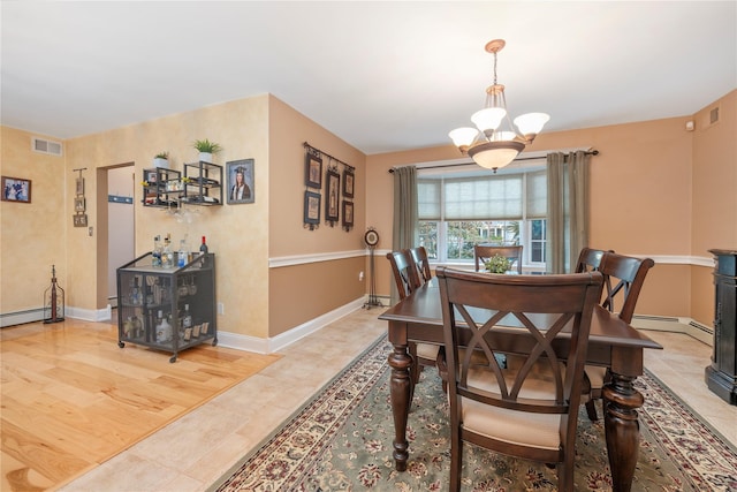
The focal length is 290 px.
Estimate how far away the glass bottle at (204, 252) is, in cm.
298.6
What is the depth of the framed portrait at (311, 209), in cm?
349.7
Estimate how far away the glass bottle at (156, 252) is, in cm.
314.8
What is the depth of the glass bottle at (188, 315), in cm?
285.6
